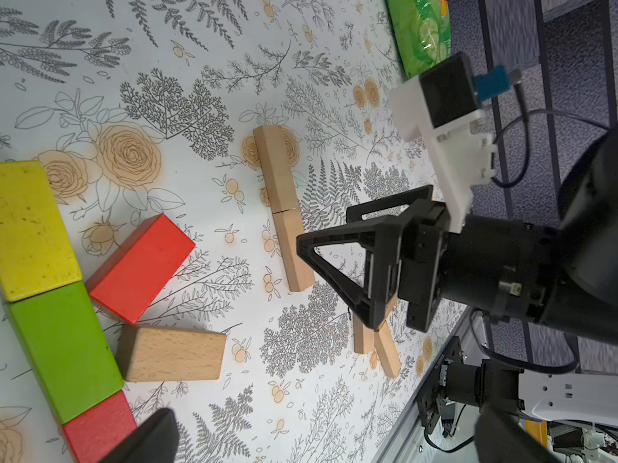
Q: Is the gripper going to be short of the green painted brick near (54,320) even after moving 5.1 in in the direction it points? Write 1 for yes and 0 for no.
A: 0
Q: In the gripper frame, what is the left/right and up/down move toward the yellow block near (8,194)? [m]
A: 0.145 m left, 0.044 m up
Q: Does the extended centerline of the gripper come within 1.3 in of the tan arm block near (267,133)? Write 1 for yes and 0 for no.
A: 0
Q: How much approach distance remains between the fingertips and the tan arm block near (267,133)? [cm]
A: 23.3 cm
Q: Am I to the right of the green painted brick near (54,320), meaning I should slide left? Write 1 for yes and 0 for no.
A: 1
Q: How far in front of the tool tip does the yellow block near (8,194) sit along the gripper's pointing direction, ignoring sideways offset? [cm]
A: 7.5 cm
